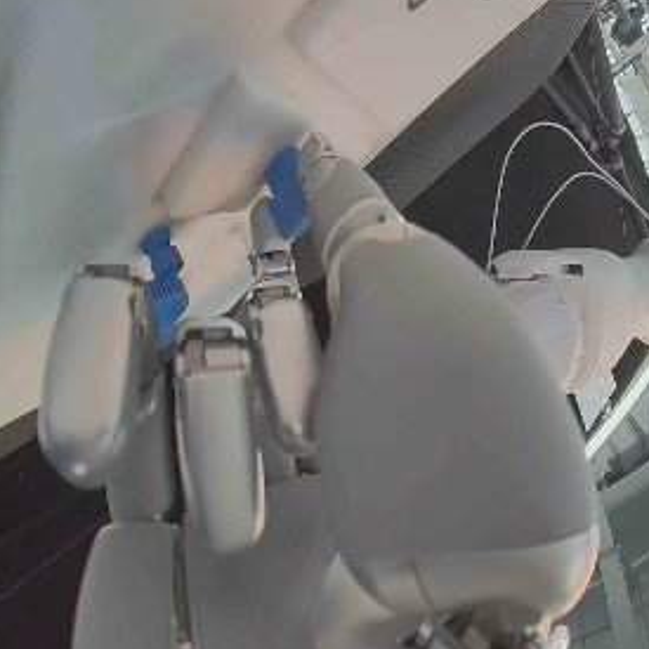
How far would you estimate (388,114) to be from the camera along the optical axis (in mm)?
161

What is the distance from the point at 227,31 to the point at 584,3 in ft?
1.171

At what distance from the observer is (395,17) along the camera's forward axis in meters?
0.089

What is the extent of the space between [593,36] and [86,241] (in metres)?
0.768

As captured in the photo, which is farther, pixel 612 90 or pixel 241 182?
pixel 612 90

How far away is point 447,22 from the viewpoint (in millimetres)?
107

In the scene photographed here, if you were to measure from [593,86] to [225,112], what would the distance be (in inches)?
29.91

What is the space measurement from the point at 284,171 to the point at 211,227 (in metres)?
0.057

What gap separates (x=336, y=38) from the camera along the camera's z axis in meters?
0.083

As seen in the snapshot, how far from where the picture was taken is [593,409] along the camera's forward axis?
939 millimetres

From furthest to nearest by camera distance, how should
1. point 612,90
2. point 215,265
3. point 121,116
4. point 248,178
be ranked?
point 612,90 → point 215,265 → point 248,178 → point 121,116

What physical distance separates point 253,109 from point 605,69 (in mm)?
713

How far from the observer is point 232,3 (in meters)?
0.059

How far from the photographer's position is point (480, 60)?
0.181 m

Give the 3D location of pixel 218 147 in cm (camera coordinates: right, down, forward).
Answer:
(-3.6, -4.6, 9.5)

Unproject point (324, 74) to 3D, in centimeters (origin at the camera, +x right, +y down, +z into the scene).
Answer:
(-0.1, -7.6, 10.5)

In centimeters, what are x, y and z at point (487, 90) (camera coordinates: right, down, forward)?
(16.4, -18.8, 25.8)

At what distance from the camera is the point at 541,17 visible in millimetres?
168

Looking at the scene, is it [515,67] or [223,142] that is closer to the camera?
[223,142]

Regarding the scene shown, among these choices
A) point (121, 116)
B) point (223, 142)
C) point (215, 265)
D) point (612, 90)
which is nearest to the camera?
point (121, 116)

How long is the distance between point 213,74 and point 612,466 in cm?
395.0

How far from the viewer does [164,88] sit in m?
0.068

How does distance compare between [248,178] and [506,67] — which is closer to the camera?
[248,178]
